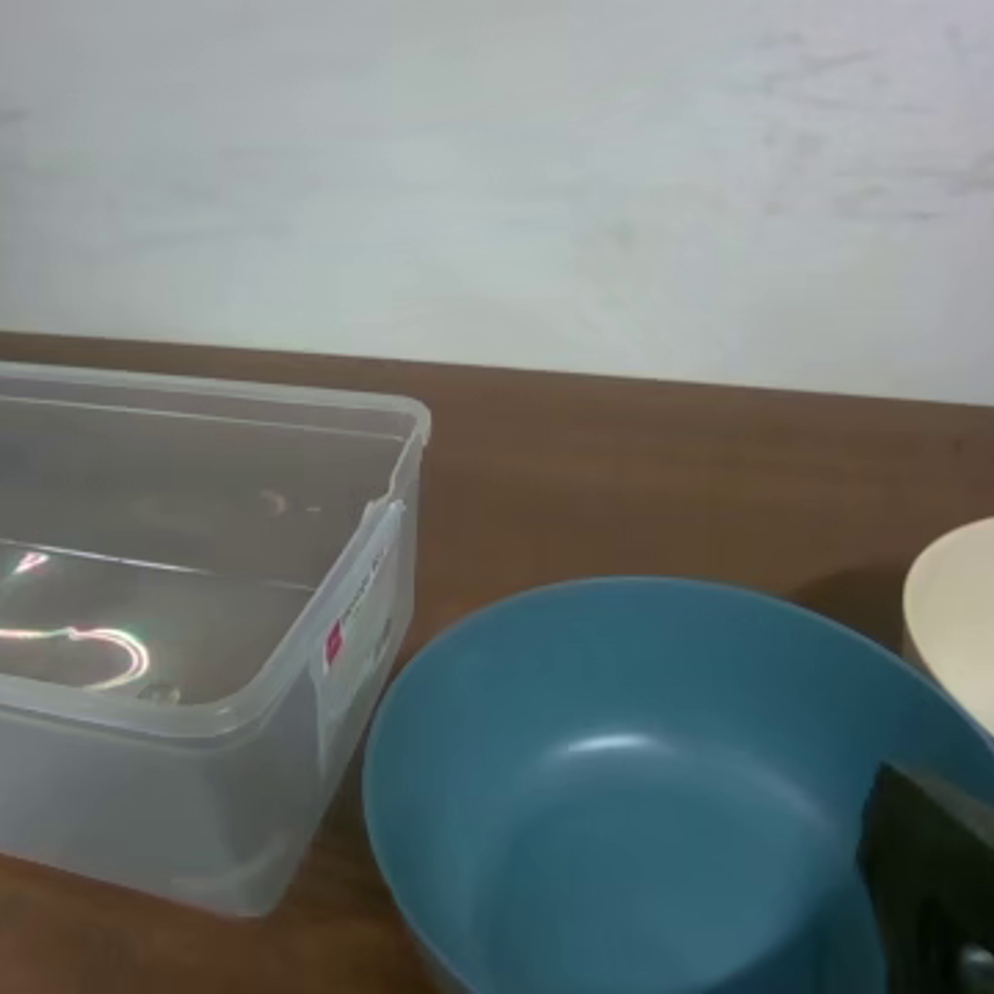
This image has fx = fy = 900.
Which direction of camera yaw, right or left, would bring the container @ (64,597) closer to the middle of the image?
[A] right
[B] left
[B] left
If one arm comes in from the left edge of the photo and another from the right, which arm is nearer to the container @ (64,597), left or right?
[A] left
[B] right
[A] left
